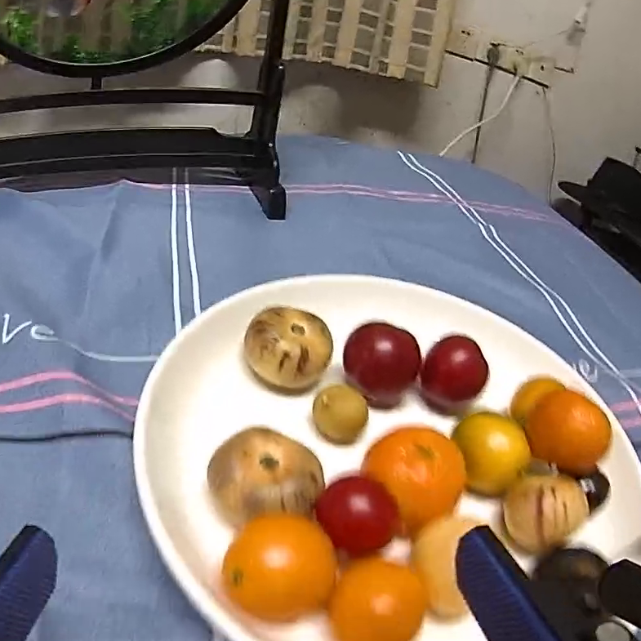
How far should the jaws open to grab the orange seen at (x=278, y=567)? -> approx. 3.6 cm
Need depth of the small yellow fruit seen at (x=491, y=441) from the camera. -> approx. 20.3 cm
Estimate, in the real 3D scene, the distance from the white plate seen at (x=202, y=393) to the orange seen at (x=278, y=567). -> approx. 10.8 cm
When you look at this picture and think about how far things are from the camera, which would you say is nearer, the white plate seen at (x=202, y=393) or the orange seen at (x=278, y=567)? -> the orange
